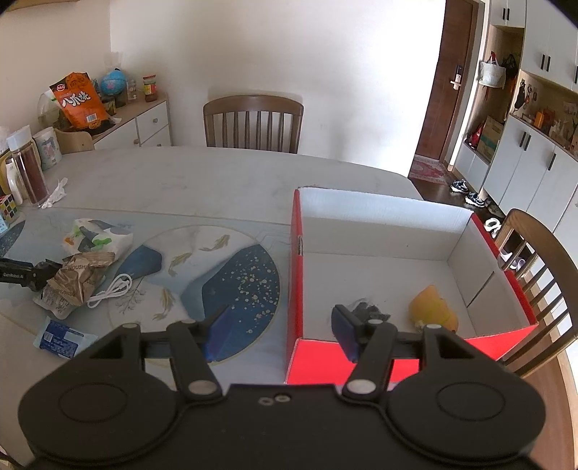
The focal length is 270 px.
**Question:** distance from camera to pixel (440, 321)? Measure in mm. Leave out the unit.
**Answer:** 271

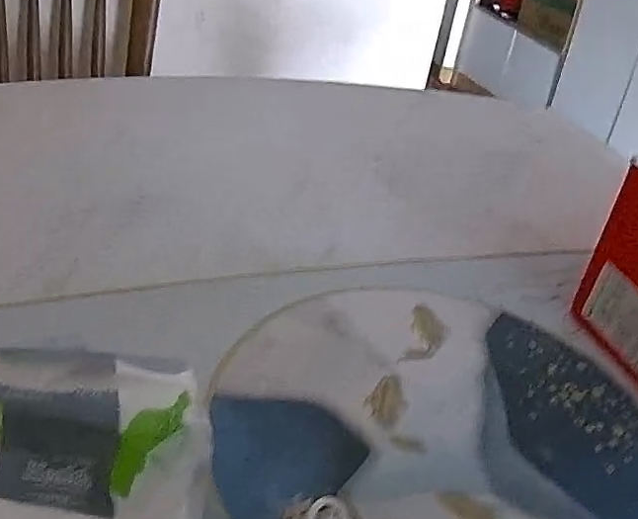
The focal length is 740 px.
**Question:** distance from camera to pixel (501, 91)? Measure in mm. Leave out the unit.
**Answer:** 3102

